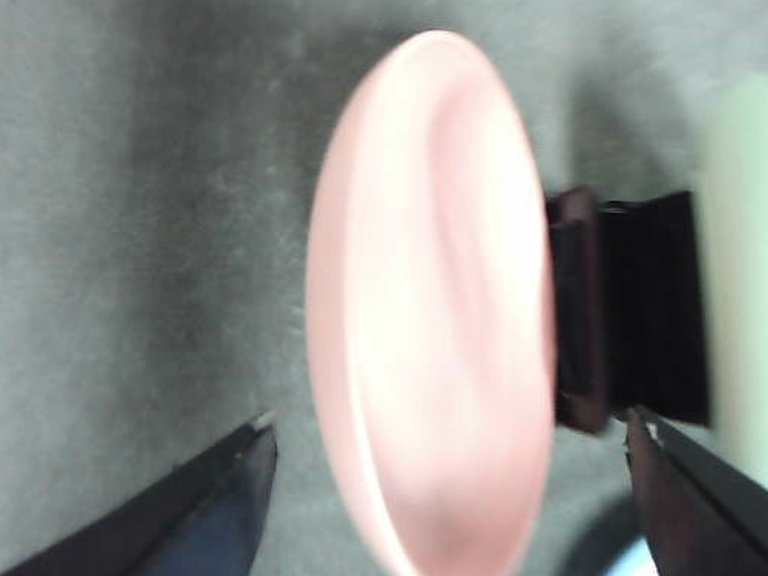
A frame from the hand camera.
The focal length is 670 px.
**Question:** Is a leftward sweep from the image centre the one that risks meeting the green plate at (764,285)? Format: JSON
**Answer:** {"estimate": "no"}

**Question:** Which way, left or right, should you tell someone standing in front of the camera and facing it to turn so the green plate at (764,285) is straight ahead? Format: JSON
**Answer:** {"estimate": "left"}

